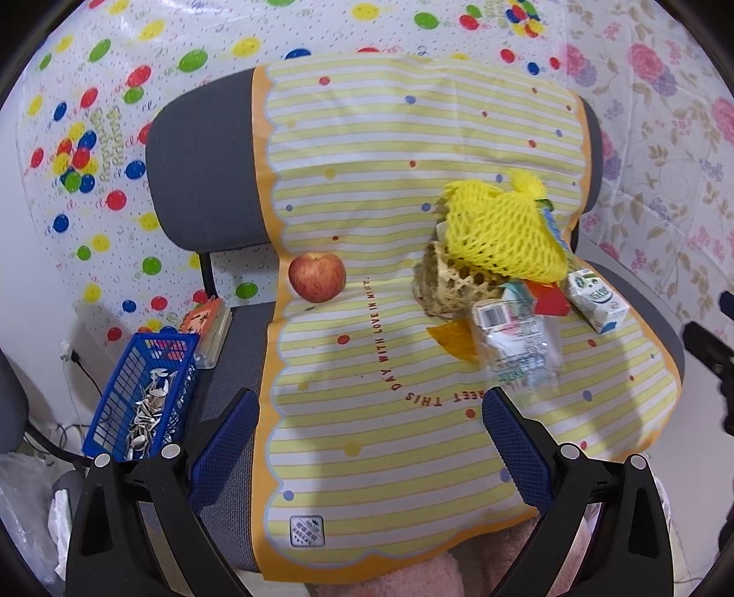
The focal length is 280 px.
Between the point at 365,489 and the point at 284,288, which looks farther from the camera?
the point at 284,288

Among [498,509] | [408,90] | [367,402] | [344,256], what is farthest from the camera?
[344,256]

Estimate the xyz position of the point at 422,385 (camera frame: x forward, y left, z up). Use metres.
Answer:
(0.271, -0.053, -0.071)

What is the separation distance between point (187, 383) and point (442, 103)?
478 millimetres

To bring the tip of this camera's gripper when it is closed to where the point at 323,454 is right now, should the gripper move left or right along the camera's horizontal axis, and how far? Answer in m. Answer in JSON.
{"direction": "left", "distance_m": 0.041}

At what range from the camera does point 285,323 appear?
0.362 m

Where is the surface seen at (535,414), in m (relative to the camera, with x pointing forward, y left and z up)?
(0.232, -0.164, -0.100)

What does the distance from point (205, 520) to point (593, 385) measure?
0.431 m

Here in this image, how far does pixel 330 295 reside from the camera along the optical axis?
1.283 feet

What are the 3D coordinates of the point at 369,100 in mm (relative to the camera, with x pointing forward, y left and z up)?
(293, -1, 276)

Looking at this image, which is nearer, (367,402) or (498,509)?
(498,509)

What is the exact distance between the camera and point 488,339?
0.257 metres

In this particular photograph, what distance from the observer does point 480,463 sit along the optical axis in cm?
20.6

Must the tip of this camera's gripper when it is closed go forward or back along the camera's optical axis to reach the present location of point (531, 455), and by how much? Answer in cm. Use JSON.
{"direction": "back", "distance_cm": 6.2}

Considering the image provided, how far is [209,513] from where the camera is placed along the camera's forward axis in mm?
180

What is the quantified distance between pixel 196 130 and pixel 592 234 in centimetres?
94.0

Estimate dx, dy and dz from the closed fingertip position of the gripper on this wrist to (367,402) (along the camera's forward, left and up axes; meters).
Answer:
(0.136, 0.002, -0.052)

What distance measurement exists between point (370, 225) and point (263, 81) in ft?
0.880

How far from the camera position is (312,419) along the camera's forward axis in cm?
25.8

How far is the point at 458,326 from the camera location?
0.321m

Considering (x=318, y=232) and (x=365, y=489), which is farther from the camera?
(x=318, y=232)

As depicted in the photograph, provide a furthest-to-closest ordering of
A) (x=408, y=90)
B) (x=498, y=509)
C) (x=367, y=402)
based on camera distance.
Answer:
(x=408, y=90) > (x=367, y=402) > (x=498, y=509)

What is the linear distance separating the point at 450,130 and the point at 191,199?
38.0cm

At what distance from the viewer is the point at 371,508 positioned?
0.191m

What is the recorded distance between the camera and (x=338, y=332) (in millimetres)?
347

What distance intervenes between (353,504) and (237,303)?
0.523 meters

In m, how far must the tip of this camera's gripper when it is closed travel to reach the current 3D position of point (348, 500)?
0.138
